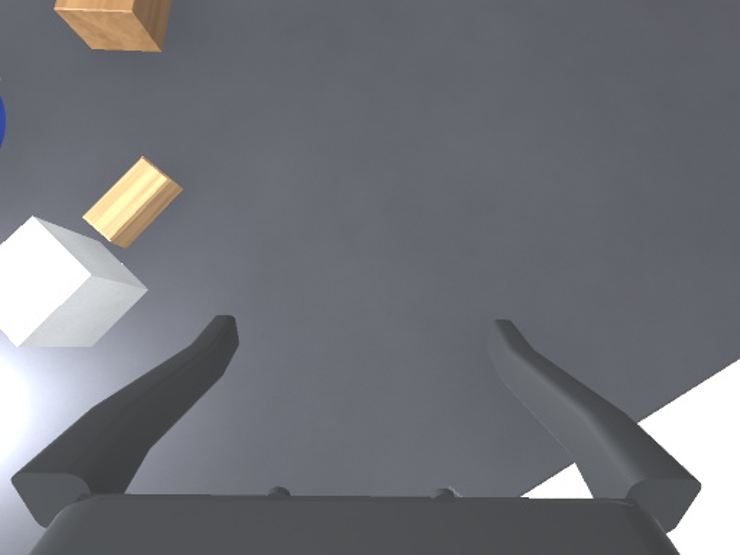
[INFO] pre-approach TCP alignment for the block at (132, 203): Left 0.098 metres, then up 0.045 metres
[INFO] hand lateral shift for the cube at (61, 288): Left 0.104 metres
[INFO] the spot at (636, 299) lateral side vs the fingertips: Right
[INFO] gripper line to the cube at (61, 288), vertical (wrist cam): Up 0.026 metres
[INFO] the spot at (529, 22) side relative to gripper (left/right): Right
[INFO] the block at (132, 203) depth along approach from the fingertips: 0.032 metres
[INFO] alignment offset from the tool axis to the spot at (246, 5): Left 0.060 metres, then up 0.126 metres
